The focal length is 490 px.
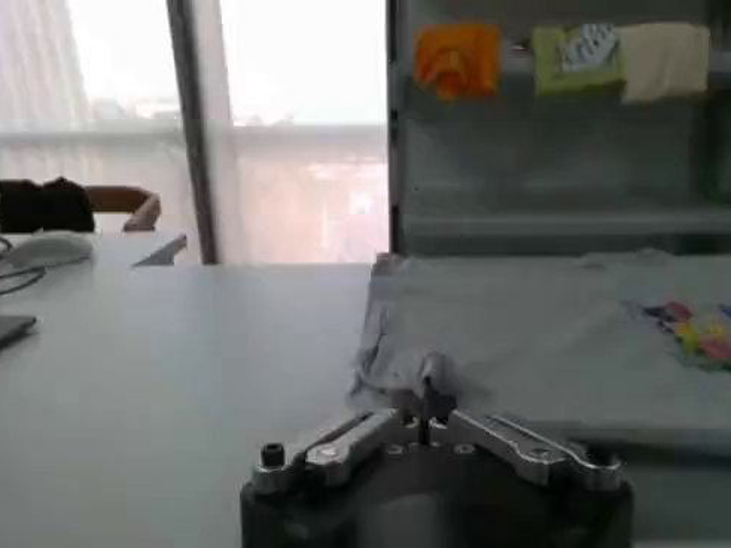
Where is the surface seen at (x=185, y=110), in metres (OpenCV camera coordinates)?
(-0.623, -0.566, 1.740)

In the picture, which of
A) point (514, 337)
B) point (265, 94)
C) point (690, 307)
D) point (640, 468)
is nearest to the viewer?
point (640, 468)

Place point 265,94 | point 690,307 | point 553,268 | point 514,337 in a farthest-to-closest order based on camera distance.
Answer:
point 265,94, point 553,268, point 690,307, point 514,337

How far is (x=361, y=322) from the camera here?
0.47 metres

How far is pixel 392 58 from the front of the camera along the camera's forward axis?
144.7 centimetres

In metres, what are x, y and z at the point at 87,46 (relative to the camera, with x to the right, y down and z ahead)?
(-0.955, -0.780, 1.737)

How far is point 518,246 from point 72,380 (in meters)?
1.35

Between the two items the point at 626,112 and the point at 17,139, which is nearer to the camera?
the point at 626,112

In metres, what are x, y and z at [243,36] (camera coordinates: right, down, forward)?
(-0.405, -0.792, 1.664)

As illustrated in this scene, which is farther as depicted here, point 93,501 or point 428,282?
point 428,282

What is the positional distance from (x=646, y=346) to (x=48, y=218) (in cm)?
173.7

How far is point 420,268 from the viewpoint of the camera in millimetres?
613

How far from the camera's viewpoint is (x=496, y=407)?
0.32 metres

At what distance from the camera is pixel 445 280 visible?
1.870 ft

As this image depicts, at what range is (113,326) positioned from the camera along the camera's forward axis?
1.597 ft

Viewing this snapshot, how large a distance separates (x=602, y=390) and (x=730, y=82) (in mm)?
1405

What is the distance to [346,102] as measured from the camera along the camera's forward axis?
5.516 ft

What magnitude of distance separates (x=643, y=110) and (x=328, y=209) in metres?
1.06

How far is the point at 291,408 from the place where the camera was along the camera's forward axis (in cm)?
34.0

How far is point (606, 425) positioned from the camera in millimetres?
298

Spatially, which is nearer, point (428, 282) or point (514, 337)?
point (514, 337)

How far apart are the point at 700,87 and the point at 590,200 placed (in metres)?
0.37

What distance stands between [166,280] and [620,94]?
40.00 inches
